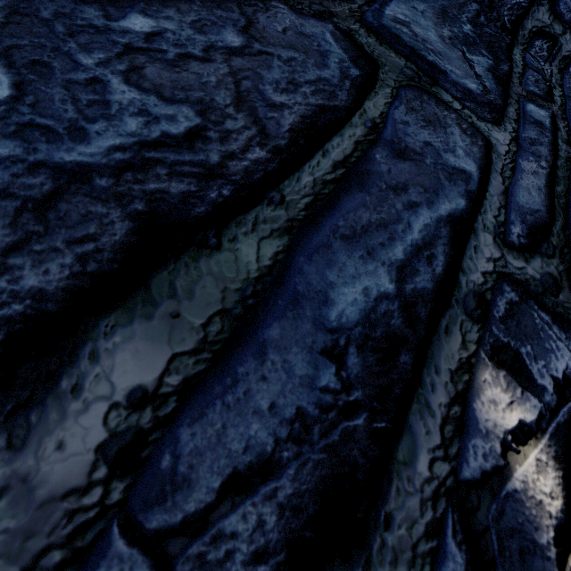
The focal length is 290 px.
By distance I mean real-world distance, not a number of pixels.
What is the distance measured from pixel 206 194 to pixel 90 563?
20.5 inches

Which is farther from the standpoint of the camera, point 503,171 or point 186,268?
point 503,171

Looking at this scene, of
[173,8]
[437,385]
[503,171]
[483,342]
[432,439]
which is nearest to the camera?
[432,439]

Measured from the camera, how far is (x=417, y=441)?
449 mm

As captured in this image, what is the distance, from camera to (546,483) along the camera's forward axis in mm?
478

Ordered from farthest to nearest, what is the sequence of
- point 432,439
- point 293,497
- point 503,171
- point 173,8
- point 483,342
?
point 503,171, point 173,8, point 483,342, point 432,439, point 293,497

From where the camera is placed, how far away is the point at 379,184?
26.4 inches

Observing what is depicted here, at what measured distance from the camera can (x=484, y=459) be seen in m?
0.47

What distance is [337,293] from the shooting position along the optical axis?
0.52 m

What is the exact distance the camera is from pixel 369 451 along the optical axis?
43cm

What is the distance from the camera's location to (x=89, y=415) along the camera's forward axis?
35cm

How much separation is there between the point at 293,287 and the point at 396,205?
13.5 inches

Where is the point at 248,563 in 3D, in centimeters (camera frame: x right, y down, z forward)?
(-4, 33, 34)

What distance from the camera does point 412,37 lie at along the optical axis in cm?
104

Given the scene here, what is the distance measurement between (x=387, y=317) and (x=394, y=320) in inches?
0.6

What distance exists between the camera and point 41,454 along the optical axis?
1.08 feet

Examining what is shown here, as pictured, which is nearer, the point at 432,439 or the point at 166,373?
the point at 166,373

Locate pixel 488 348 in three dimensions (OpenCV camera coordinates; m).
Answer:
(0.40, 0.12, 0.56)

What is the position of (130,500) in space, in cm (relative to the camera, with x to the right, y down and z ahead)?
(-18, 25, 33)

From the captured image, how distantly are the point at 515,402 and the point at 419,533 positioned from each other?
298 mm

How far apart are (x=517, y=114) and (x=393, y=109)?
1.84 feet

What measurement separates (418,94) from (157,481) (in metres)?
1.14

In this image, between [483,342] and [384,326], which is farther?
[483,342]
